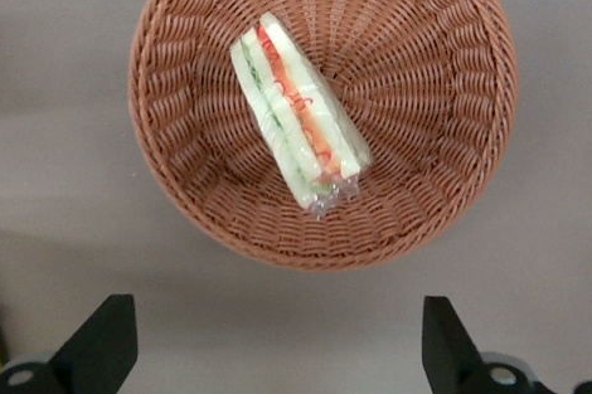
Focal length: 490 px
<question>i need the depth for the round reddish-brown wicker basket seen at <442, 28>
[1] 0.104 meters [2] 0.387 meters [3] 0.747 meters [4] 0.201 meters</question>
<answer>[2] 0.387 meters</answer>
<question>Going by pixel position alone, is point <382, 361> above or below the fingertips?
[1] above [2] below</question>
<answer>[2] below</answer>
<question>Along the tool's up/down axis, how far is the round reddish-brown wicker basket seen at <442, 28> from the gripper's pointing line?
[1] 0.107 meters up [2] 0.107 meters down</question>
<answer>[1] 0.107 meters up</answer>
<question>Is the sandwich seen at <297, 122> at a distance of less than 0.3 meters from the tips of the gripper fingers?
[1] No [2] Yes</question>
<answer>[2] Yes</answer>
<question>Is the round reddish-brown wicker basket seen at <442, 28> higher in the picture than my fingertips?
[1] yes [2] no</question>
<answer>[1] yes</answer>
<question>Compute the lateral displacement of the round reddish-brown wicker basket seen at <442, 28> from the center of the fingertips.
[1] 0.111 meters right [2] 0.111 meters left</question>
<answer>[1] 0.111 meters right</answer>
